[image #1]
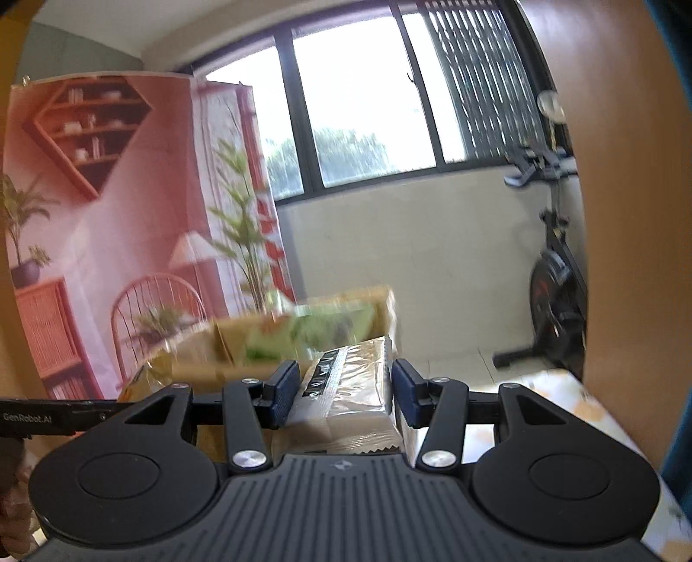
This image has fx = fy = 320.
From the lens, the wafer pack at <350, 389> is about 0.12 metres away.
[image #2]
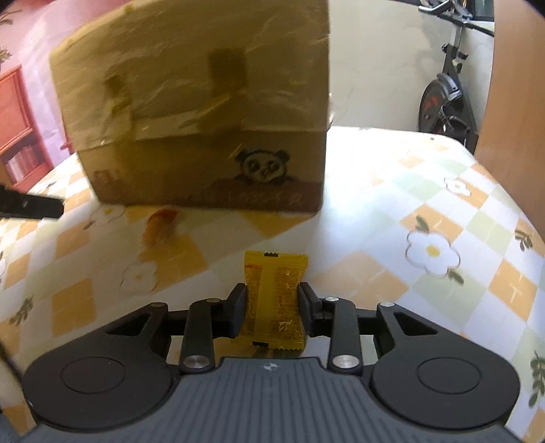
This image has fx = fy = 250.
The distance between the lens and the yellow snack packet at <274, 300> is 0.13 metres.
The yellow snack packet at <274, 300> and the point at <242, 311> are 0.02 metres apart.
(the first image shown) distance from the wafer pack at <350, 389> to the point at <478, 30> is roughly 2.23 metres
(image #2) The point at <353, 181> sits 0.28 metres from the camera.
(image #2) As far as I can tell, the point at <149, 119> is 0.19 metres from the camera.
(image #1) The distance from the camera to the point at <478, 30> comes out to 1.39 metres.
